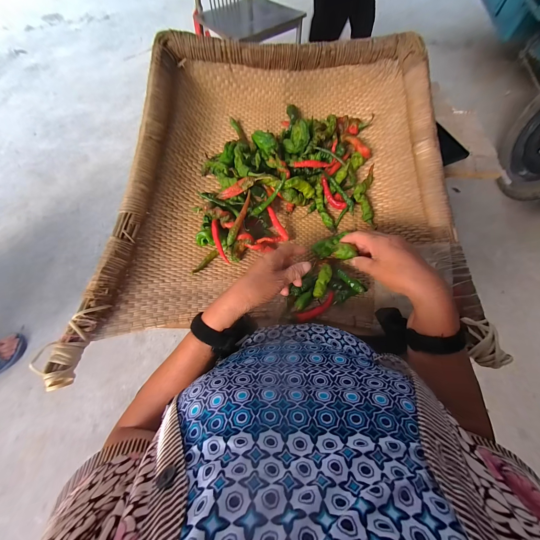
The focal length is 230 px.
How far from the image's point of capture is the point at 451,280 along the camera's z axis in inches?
15.67

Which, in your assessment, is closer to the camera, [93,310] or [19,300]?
[93,310]

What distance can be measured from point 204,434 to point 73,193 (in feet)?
4.439

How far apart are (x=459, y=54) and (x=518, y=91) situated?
491 millimetres

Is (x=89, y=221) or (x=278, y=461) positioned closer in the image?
(x=278, y=461)

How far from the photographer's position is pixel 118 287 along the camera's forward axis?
0.385m

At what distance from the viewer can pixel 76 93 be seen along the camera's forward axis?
1.461 metres

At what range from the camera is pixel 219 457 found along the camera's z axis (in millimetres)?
175

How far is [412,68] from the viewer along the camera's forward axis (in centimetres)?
46.9

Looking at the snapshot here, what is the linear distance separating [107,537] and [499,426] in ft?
3.394

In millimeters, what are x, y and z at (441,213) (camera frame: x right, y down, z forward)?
(312, -103, 415)

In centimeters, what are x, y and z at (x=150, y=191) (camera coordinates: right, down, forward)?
(-23.4, -15.3, 44.6)

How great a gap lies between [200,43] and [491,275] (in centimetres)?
117.2

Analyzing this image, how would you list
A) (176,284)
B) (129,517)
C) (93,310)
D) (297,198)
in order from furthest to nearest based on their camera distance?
(297,198) > (176,284) > (93,310) > (129,517)

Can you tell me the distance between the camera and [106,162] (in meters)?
1.167

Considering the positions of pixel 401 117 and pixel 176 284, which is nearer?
pixel 176 284

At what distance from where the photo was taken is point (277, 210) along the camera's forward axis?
0.505 m

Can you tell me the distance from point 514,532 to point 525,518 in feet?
0.107

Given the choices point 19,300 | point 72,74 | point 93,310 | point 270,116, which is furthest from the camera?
point 72,74

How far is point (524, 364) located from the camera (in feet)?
2.515

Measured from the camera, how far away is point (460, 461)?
0.176 m

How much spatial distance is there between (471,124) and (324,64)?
0.402 m

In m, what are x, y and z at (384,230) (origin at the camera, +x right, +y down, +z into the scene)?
(0.241, -0.084, 0.481)
